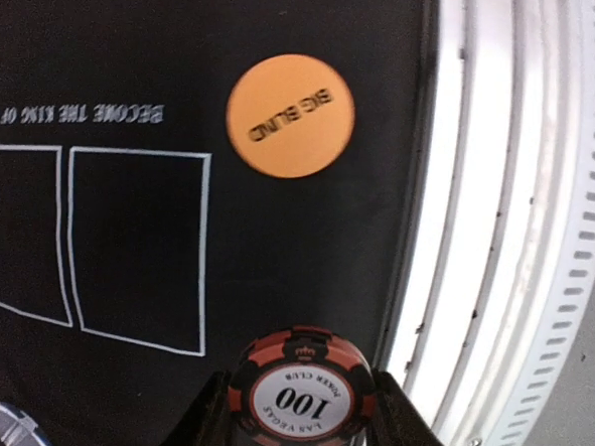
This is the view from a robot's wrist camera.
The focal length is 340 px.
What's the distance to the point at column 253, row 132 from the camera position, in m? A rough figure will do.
roughly 0.13 meters
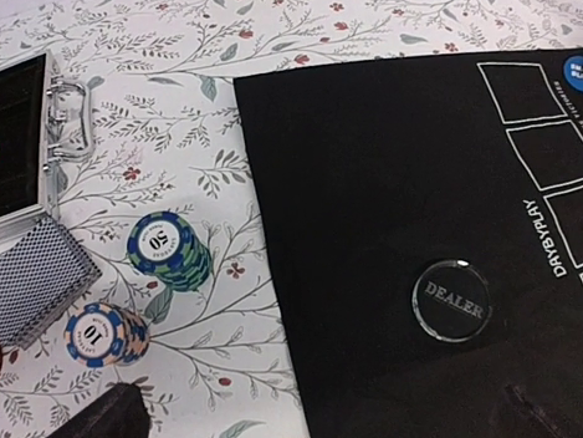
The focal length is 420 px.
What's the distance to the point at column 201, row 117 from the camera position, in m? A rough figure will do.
roughly 0.37 meters
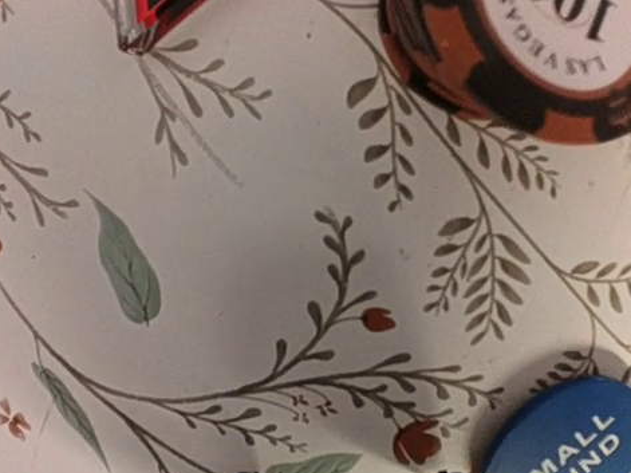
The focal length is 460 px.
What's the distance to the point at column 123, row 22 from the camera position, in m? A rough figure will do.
roughly 0.08 meters
